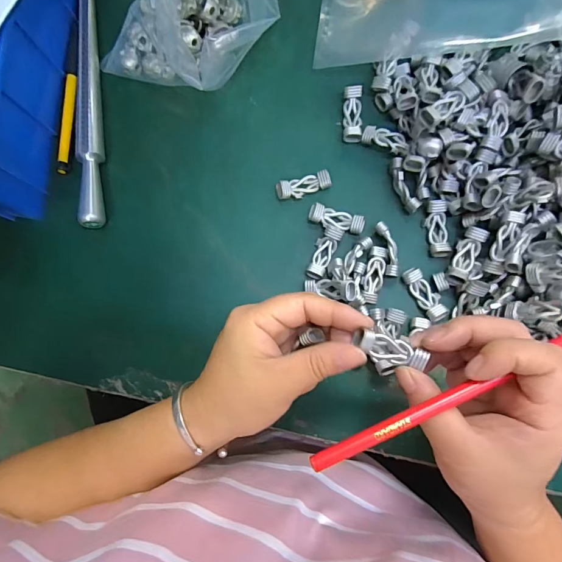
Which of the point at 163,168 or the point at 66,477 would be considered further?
the point at 163,168

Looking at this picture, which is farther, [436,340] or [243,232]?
[243,232]

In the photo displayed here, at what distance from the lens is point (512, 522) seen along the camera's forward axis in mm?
211

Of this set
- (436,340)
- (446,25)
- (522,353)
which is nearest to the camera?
(522,353)

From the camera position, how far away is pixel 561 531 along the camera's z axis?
22.6 cm

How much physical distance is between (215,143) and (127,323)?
0.18 meters

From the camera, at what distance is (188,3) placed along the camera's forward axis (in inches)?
12.72

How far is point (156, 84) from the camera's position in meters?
0.35

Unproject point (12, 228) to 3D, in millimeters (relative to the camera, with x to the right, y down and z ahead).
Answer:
(-252, -49, 328)

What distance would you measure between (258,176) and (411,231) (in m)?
0.14

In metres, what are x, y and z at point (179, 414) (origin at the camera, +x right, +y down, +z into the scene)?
(-0.064, 0.084, 0.221)

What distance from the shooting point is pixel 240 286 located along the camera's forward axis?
316 millimetres

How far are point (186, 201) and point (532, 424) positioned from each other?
11.66 inches

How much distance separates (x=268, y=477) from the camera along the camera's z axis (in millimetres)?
249

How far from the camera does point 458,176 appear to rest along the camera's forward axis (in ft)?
1.03

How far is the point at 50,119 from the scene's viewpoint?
32.4 cm

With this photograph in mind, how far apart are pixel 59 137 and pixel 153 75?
10.2 centimetres

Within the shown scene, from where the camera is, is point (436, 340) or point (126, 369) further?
point (126, 369)

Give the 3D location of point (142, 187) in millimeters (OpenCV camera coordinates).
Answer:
(-129, -85, 337)

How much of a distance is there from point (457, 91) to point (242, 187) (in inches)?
7.06

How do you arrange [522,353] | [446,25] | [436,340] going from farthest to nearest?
1. [446,25]
2. [436,340]
3. [522,353]

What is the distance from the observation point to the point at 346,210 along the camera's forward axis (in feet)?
1.07

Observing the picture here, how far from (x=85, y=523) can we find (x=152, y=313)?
0.17 metres
